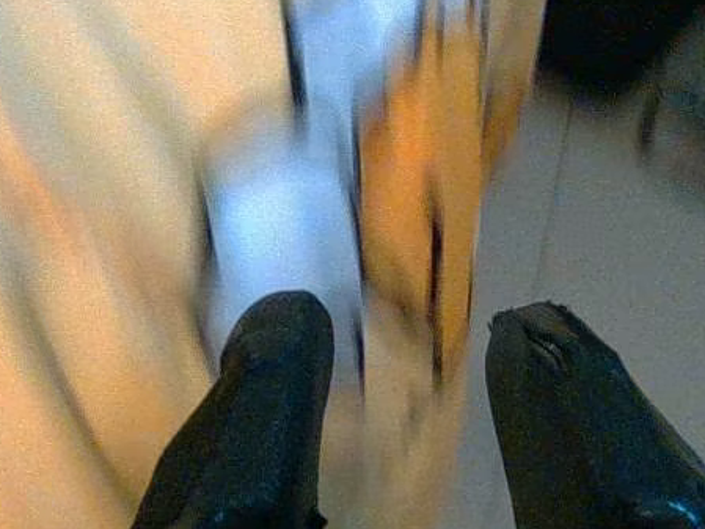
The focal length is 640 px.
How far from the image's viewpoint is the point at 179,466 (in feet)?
0.217

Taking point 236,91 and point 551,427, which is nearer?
point 551,427

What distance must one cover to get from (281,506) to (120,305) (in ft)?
0.304

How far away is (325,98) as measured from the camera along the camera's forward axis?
200mm

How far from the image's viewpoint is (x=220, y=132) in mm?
170

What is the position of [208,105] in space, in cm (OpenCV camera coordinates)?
(-3.8, -4.1, 16.8)

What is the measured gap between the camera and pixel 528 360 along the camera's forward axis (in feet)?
0.269

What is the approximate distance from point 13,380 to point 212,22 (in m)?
0.102

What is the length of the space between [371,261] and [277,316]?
15.0cm

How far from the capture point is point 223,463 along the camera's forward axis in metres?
0.065

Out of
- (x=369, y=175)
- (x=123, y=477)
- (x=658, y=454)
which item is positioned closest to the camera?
(x=658, y=454)

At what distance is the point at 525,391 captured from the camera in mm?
83

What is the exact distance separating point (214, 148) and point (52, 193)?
0.153 ft

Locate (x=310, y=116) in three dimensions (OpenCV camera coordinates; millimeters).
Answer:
(-13, -44, 192)

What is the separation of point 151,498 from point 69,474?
0.083 metres

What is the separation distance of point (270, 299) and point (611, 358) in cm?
5.0

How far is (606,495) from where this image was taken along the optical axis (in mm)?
62

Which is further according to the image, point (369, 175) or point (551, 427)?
point (369, 175)

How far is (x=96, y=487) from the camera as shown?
137 millimetres

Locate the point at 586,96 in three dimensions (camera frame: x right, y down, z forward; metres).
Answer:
(0.341, -0.245, 0.934)

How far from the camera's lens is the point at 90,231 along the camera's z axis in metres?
0.137

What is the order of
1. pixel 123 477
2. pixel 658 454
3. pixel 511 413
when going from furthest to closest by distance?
pixel 123 477
pixel 511 413
pixel 658 454

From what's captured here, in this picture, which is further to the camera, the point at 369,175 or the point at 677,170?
the point at 677,170
